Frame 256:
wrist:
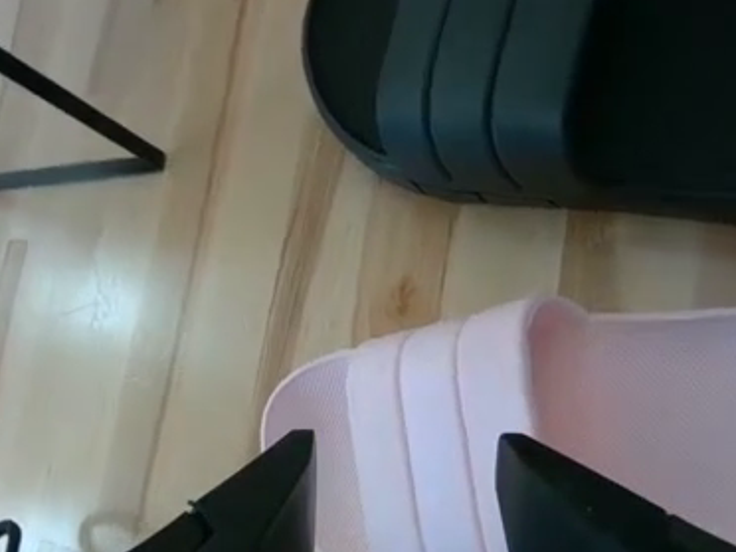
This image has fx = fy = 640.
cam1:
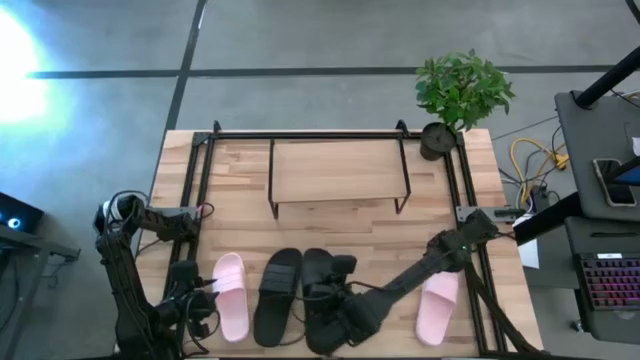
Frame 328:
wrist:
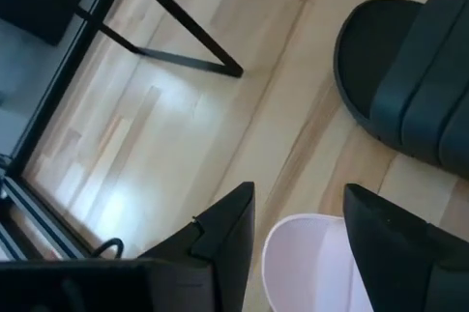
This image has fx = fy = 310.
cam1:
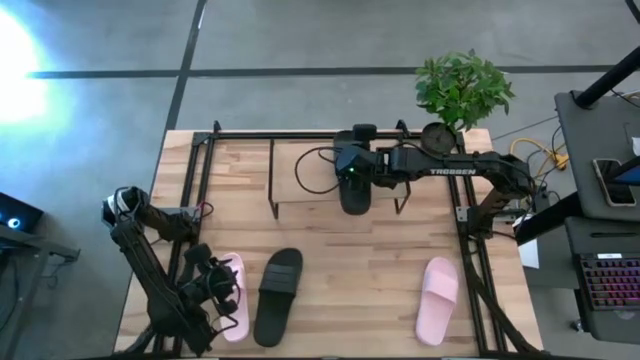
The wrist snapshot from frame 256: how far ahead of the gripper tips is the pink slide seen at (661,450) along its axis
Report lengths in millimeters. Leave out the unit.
91

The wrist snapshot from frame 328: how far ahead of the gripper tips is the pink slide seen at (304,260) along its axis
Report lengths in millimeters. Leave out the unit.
91

